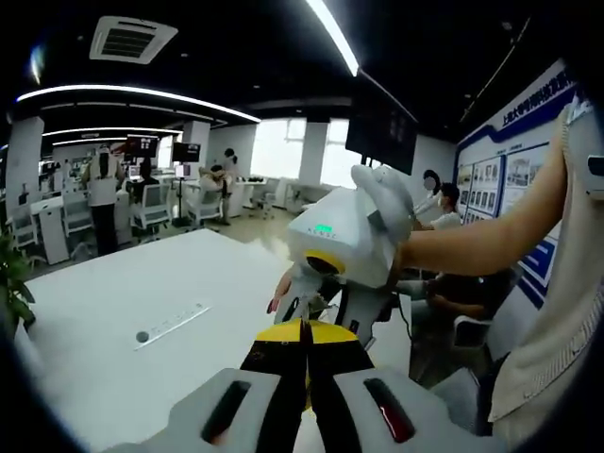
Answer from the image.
**I need to know which is nearer the camera, pixel 301,297 or pixel 283,155.
A) pixel 301,297
B) pixel 283,155**
A) pixel 301,297

**In this picture, how far from the camera is pixel 296,141?
A) 23.2 metres
B) 8.4 metres
C) 5.1 metres
D) 14.0 metres**
C) 5.1 metres

**What is the depth value of pixel 270,104?
A) 4.2 metres
B) 15.6 metres
C) 8.1 metres**
A) 4.2 metres

